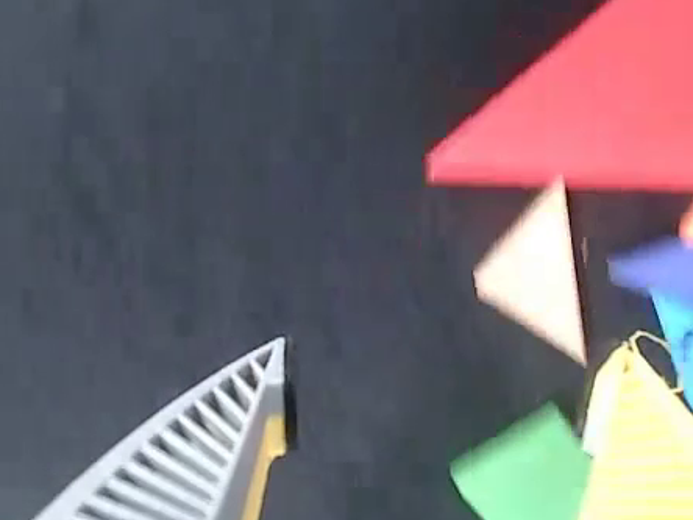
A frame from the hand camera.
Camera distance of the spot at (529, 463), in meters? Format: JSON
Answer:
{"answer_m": 0.198}
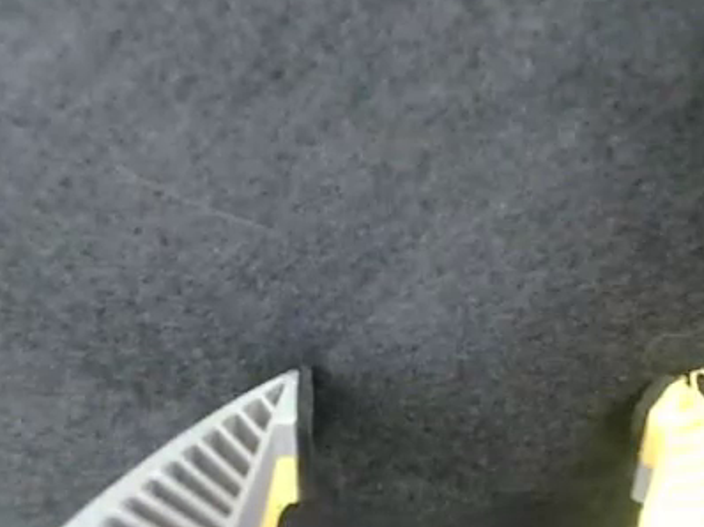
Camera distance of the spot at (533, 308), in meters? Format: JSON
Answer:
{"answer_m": 0.127}
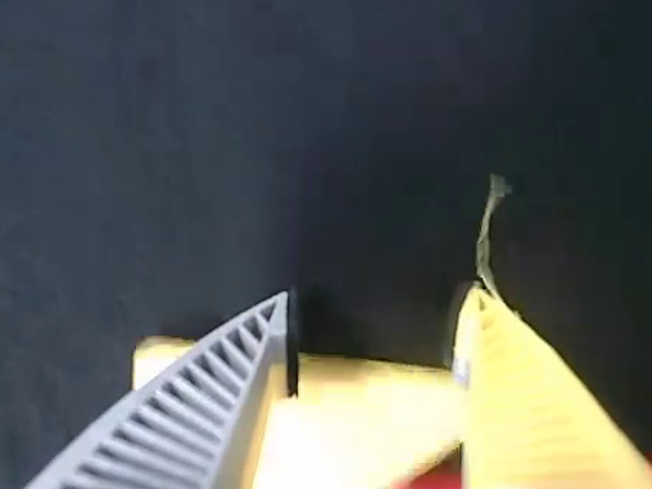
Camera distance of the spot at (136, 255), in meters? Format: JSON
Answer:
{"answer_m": 0.135}
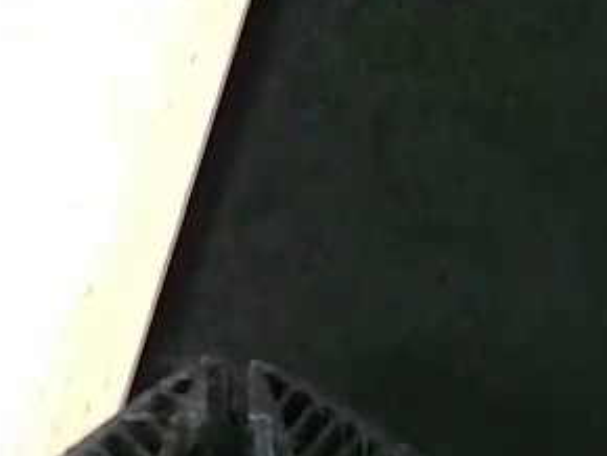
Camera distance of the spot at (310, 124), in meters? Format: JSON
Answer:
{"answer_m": 0.173}
